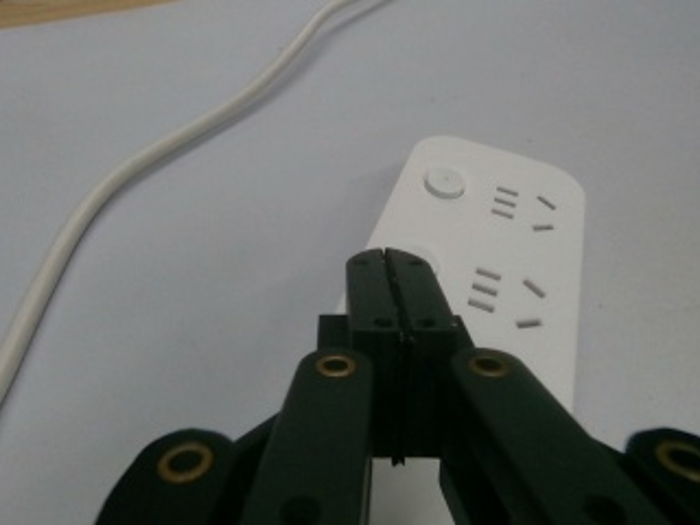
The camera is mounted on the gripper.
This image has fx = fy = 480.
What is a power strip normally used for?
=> It is used to plug several electrical devices into one power source.
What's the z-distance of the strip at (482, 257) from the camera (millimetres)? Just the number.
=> 154
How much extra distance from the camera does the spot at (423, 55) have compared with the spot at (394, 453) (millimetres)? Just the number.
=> 220
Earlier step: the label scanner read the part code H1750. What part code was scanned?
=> H1750
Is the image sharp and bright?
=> No, it looks slightly soft and grainy, with rather dim lighting.
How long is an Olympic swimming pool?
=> 50 metres
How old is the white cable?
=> I can't tell the cable's age from a photo.
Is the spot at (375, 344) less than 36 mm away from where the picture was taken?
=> No
